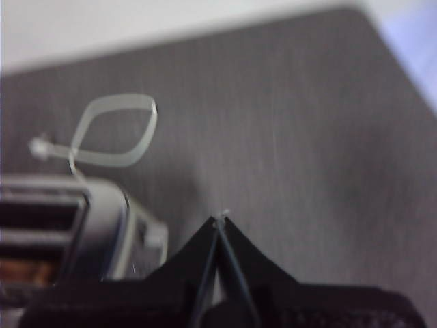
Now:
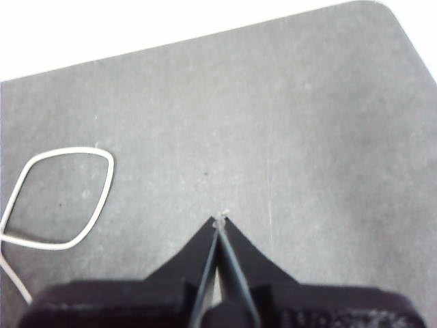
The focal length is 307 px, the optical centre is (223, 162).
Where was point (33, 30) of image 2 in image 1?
[91, 11]
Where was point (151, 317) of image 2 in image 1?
on the gripper
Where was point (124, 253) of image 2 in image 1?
[167, 168]
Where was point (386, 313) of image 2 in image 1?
on the gripper
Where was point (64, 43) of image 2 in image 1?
[113, 22]
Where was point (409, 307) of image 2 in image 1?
on the gripper
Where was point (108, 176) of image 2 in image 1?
[151, 118]
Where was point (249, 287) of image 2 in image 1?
on the gripper
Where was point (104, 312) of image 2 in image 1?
on the gripper
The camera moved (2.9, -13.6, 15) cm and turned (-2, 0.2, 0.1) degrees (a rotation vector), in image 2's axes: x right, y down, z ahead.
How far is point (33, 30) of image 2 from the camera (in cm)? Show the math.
Same point in image 1: (91, 11)
Lens distortion: small
With the camera's turn undone = (91, 11) rotated by (2, -0.2, -0.1) degrees = (87, -3)
Parallax in x = 87 - 33 = 54 px
Pixels from centre = 87 - 223 = -136 px
Depth = (focal length * move right - pixels from centre * move ahead) / parallax = (307 * 2.9 - (-136) * 15) / 54 = (890.3 - (-2040)) / 54 = 2930.3 / 54 = 54.3 cm
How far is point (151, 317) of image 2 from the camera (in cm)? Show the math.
Same point in image 1: it moves with the camera, so can't triangulate
Depth by eye ~ 5.3 cm
